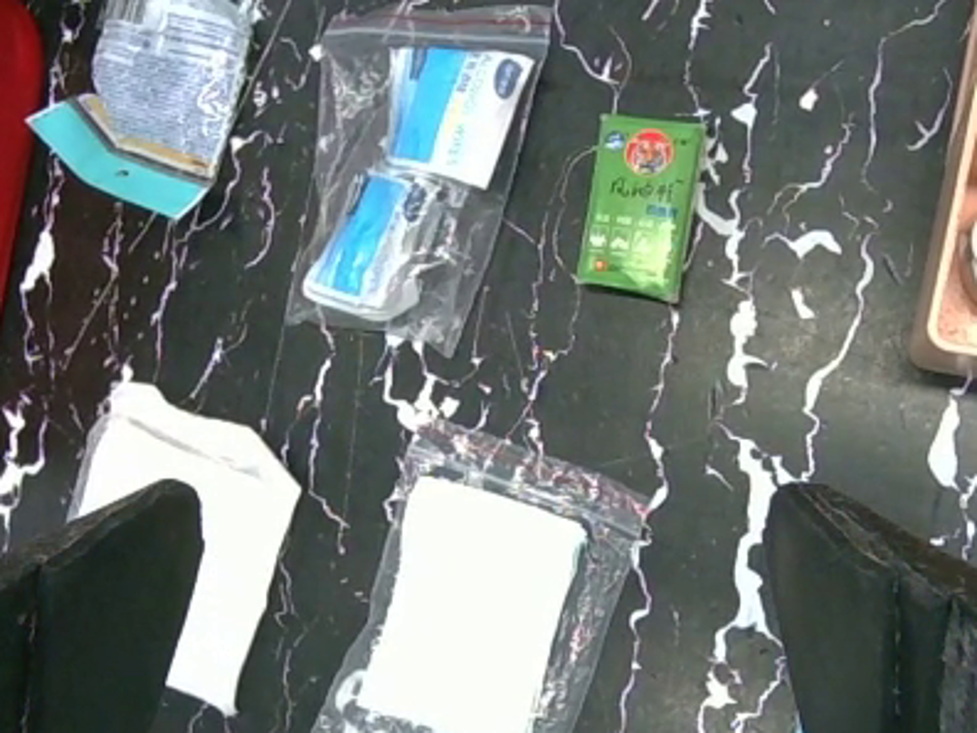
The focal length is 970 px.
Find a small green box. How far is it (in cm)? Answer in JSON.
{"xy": [650, 159], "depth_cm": 31.6}
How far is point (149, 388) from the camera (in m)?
0.394
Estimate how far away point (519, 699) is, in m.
0.341
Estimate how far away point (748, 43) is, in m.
0.328
